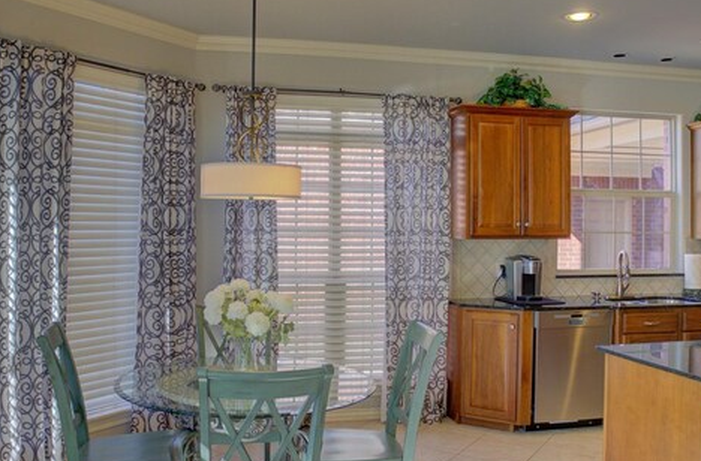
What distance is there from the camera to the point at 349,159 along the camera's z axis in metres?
4.44

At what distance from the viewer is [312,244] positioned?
4380 millimetres

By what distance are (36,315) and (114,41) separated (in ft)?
5.78

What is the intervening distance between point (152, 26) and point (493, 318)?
10.2ft

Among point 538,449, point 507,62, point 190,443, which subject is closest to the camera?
point 190,443

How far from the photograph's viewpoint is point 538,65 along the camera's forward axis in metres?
4.87

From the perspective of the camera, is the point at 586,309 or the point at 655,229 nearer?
the point at 586,309

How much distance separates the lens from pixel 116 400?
3747 mm

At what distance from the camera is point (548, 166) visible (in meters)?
4.60

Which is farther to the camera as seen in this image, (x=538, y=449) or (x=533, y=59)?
(x=533, y=59)

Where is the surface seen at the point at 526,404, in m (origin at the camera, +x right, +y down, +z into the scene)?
(1.24, 1.23, 4.28)

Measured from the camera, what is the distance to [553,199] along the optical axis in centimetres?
461

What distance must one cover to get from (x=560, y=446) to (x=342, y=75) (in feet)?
9.93

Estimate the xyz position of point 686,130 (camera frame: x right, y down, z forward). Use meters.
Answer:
(2.90, -0.86, 5.29)

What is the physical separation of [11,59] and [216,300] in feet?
5.76

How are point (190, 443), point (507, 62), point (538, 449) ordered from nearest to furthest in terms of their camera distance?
point (190, 443), point (538, 449), point (507, 62)

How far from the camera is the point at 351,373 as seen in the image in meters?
2.98

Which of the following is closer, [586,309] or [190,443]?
[190,443]

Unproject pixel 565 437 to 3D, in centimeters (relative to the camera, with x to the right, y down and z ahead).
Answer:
(150, 145, 426)

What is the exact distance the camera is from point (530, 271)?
4.60 metres

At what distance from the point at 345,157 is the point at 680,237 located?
10.1ft

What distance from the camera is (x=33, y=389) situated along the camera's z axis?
3106 mm

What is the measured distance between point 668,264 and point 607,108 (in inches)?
57.7
